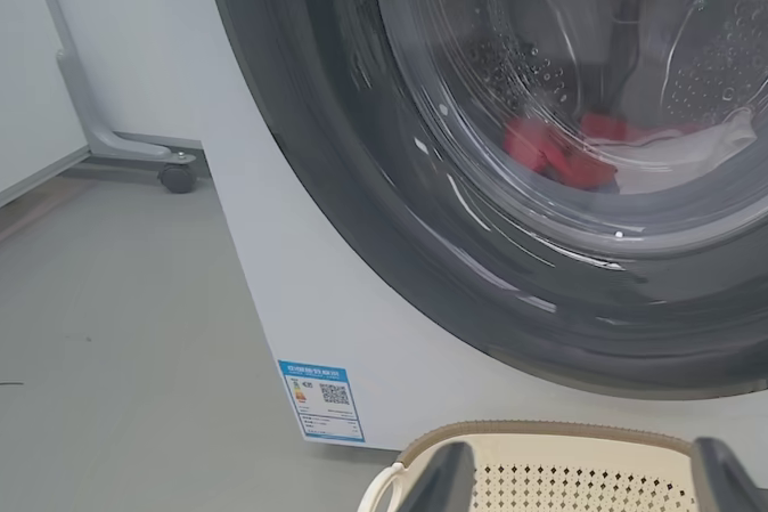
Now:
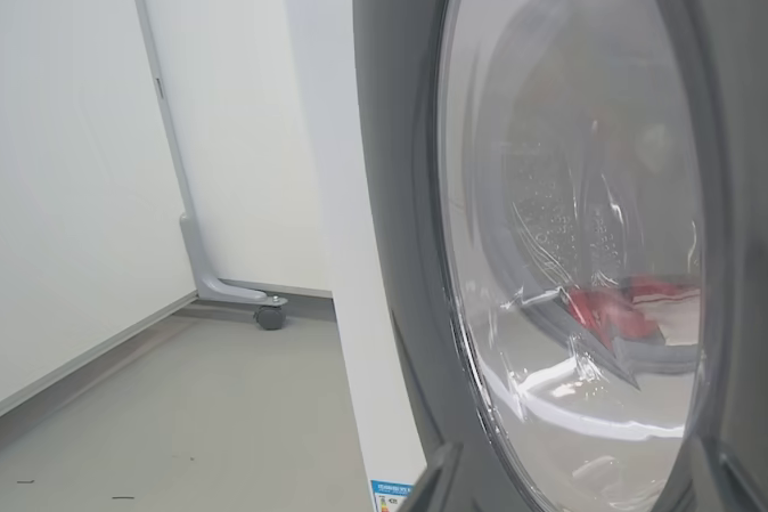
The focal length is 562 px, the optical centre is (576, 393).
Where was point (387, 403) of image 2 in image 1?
[281, 266]
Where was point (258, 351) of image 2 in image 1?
[162, 217]
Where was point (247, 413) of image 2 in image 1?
[152, 287]
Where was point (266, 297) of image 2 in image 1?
[169, 153]
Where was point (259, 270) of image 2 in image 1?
[158, 121]
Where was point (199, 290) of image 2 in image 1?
[92, 145]
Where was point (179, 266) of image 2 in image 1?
[61, 114]
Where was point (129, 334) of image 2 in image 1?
[11, 197]
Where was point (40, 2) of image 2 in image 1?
out of view
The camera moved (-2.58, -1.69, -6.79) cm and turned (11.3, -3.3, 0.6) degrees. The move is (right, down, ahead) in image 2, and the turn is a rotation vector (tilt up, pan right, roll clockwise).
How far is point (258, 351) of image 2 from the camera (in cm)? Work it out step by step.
In image 1: (162, 217)
Lens distortion: too large to triangulate
Estimated depth ≈ 101.8 cm
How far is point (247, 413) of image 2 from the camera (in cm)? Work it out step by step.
In image 1: (152, 287)
Lens distortion: too large to triangulate
Estimated depth ≈ 85.7 cm
